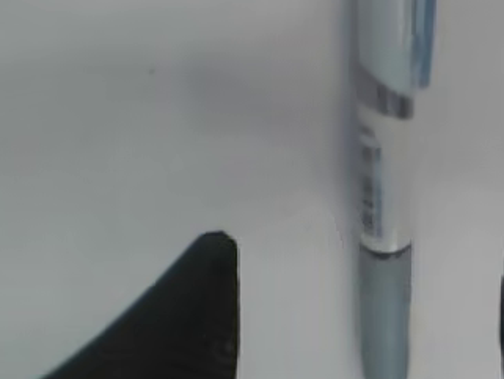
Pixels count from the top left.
[request] what's the in-plane offset to the blue-clip pen located at (x=385, y=87) from the tool tip's line
(Unit: centimeters)
[reply] right by 0.3 cm and up by 1.9 cm
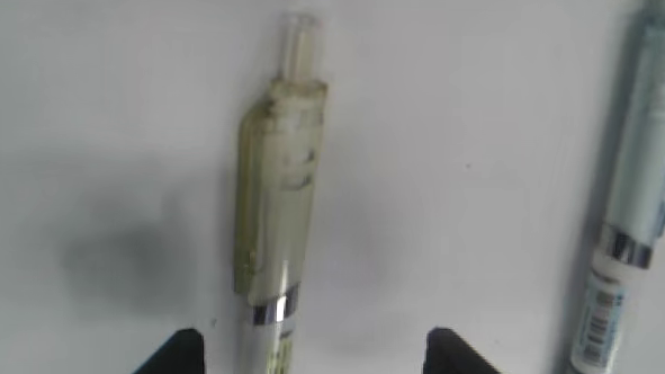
[request] what's the in-plane offset to the blue pen located at (x=625, y=266) from the tool tip's line
A. right by 6.8 cm and up by 2.1 cm
B. left by 6.8 cm and up by 2.1 cm
C. left by 6.8 cm and down by 2.1 cm
D. right by 6.8 cm and down by 2.1 cm
[reply] A
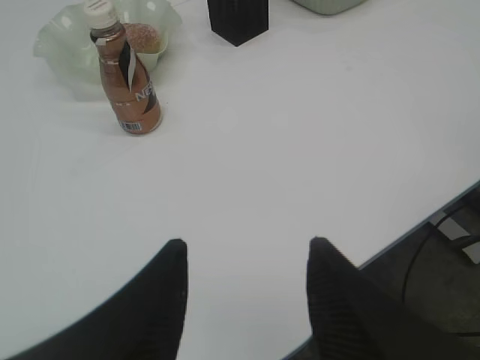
[request] what's the in-plane offset to the bottle located at (x=128, y=83) from the tool tip's line
A. right by 13.3 cm and up by 1.2 cm
B. left by 13.3 cm and up by 1.2 cm
[reply] B
